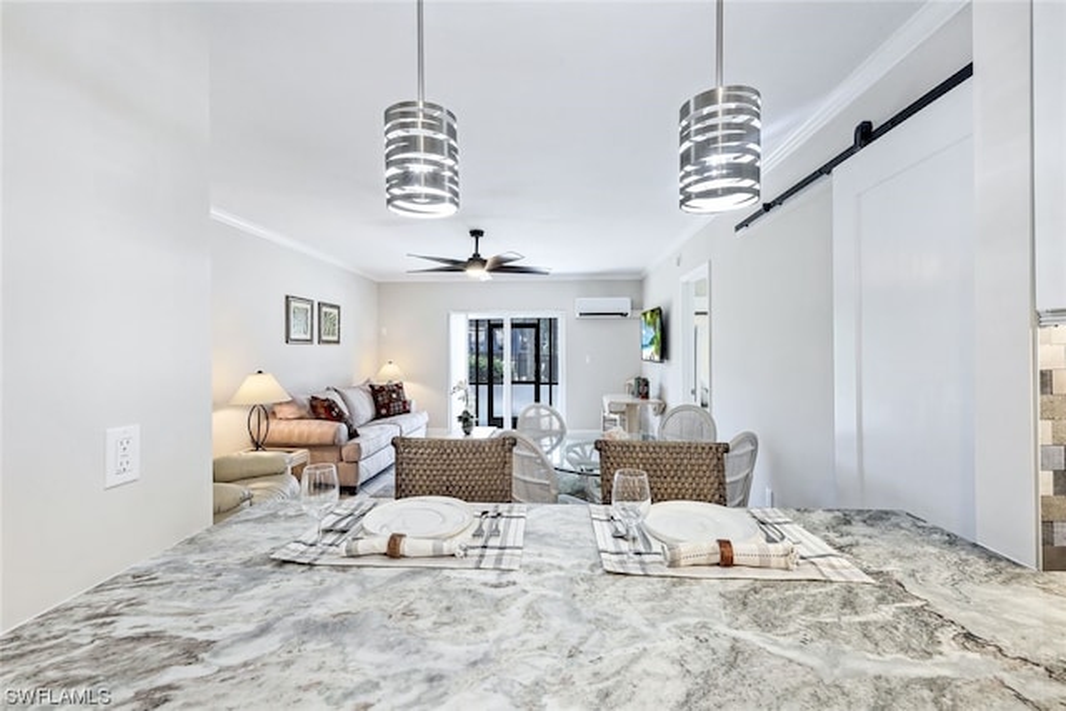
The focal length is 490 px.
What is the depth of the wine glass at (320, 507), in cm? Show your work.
Opposite edges: (318, 463), (318, 540)
Physical span ≈ 18.7 cm
Span in pixels = 540 − 463 = 77 px
Distance = focal length × physical span / span in pixels = 490 × 18.7 / 77 = 119.0 cm
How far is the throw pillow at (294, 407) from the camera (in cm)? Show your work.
Opposite edges: (271, 409), (309, 408)
Physical span ≈ 37.3 cm
Span in pixels = √((309 − 271)² + (409 − 408)²) = 38 px
Distance = focal length × physical span / span in pixels = 490 × 37.3 / 38 = 481.0 cm
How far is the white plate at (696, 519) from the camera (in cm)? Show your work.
Opposite edges: (643, 523), (756, 522)
Physical span ≈ 27.0 cm
Span in pixels = √((756 − 643)² + (523 − 522)²) = 113 px
Distance = focal length × physical span / span in pixels = 490 × 27.0 / 113 = 117.1 cm
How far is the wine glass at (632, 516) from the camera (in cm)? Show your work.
Opposite edges: (633, 468), (634, 554)
Physical span ≈ 19.9 cm
Span in pixels = √((634 − 633)² + (554 − 468)²) = 86 px
Distance = focal length × physical span / span in pixels = 490 × 19.9 / 86 = 113.4 cm
